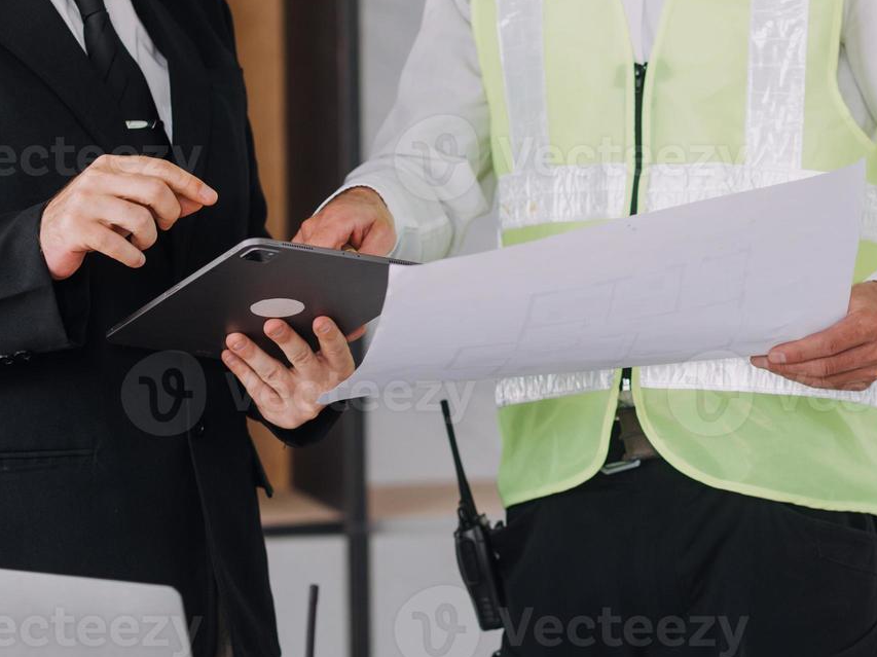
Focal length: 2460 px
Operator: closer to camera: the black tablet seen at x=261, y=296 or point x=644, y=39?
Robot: The black tablet seen at x=261, y=296.
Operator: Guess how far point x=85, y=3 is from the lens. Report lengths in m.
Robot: 2.52 m.
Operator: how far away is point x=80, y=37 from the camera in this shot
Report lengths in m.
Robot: 2.53 m.
